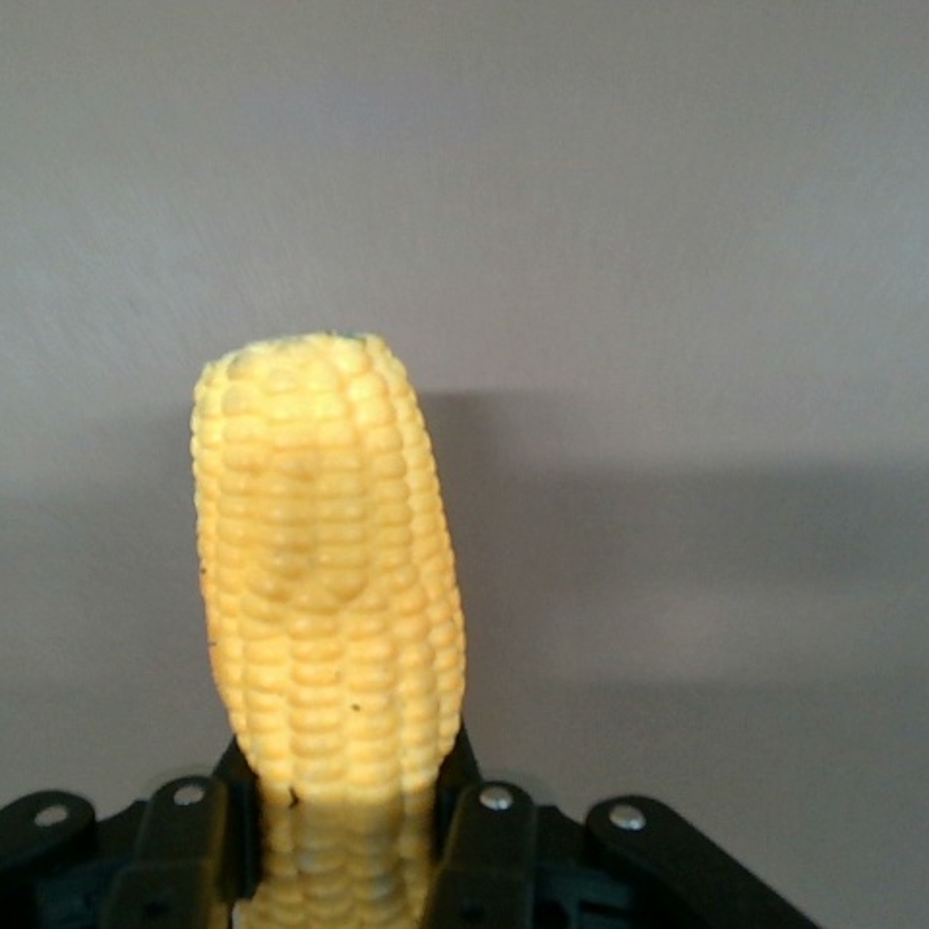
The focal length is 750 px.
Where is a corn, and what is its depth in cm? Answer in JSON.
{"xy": [326, 556], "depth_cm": 11.8}
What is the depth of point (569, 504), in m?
0.196
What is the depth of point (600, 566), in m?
0.197
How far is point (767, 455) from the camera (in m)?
0.191
